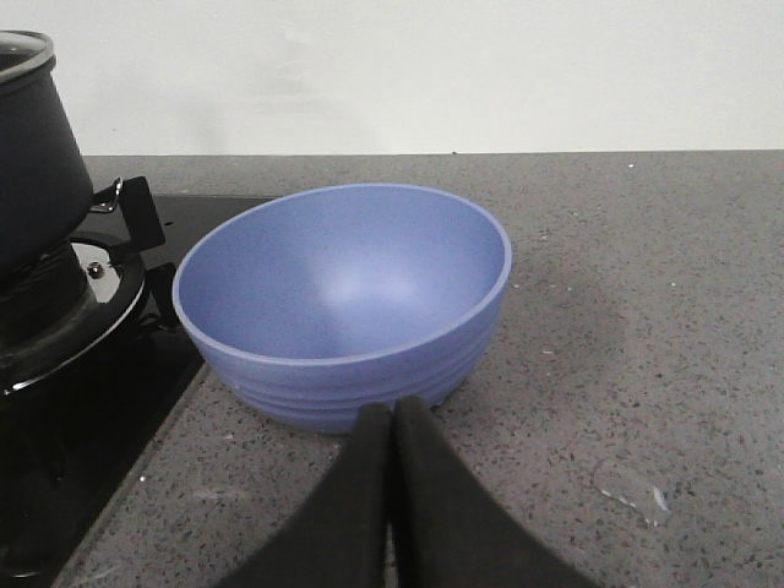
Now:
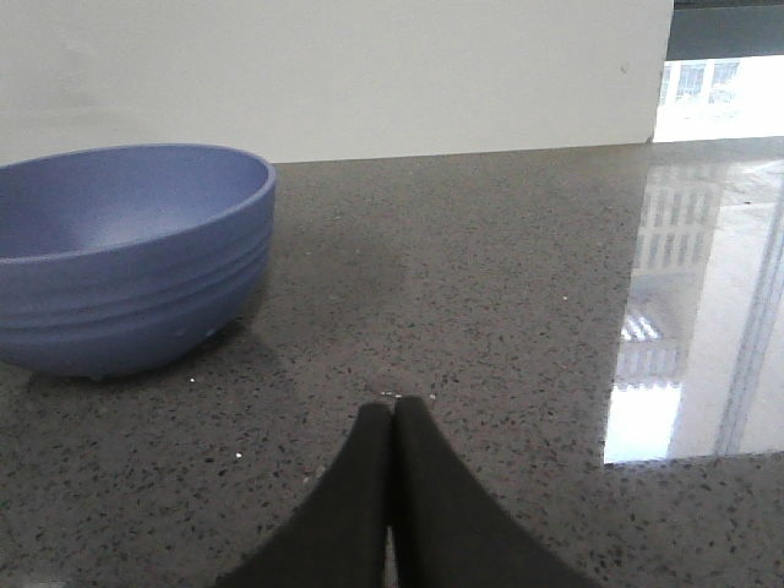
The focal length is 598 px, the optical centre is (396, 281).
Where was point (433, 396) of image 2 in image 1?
[666, 510]
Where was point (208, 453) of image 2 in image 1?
hidden
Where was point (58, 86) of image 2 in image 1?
[277, 74]
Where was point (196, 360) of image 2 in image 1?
hidden
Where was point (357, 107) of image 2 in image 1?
[568, 98]
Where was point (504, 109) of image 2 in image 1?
[742, 103]
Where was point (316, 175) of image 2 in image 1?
[518, 175]
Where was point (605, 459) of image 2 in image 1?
out of view
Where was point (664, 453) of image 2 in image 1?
out of view
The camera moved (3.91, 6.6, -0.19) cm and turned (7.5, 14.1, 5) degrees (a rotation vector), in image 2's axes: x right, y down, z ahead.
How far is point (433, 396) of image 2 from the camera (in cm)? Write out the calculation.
Match in image 1: (666, 510)
Lens distortion: small
With the camera's turn undone = (666, 510) rotated by (-7.5, -14.1, -5) degrees = (535, 564)
Shift in y = 564 - 396 = 168 px
Pixels from centre = 564 - 281 = 283 px
Depth = (focal length × move down - pixels from centre × move ahead) / shift = (598 × 6.6 - 283 × (-0.19)) / 168 = (3946.8 - (-53.77)) / 168 = 4000.57 / 168 = 23.8 cm
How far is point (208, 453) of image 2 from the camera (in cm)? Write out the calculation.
Match in image 1: hidden, so can't triangulate
Estimated depth ≈ 21.6 cm
